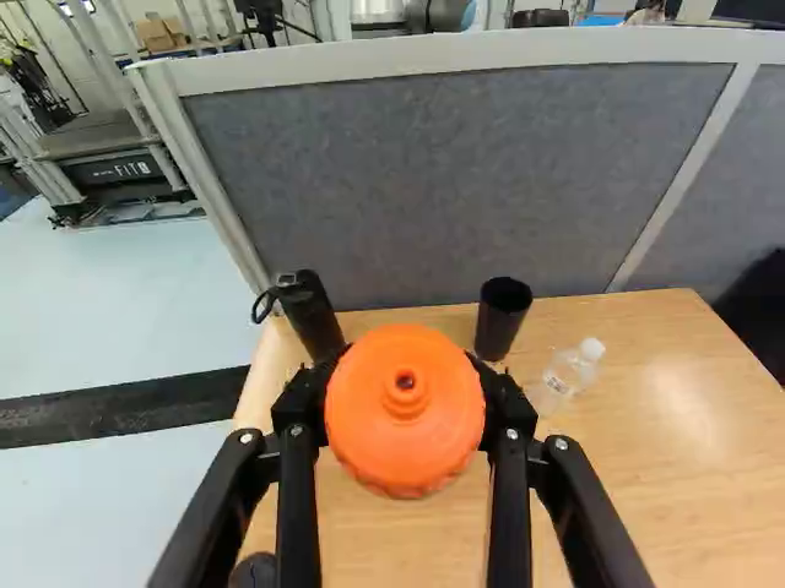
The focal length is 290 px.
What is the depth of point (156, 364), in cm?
150.4
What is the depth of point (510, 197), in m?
0.556
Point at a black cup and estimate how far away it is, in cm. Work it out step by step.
Pixel: (505, 297)
Opposite edges: (479, 309), (517, 328)
Size in the image = √((517 − 479)² + (328 − 309)²) = 42 px
Real size ≈ 7.4 cm
Depth = focal length × real size ÷ size in the image = 290 × 7.4 ÷ 42 = 51.1 cm
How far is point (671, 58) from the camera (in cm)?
40.6
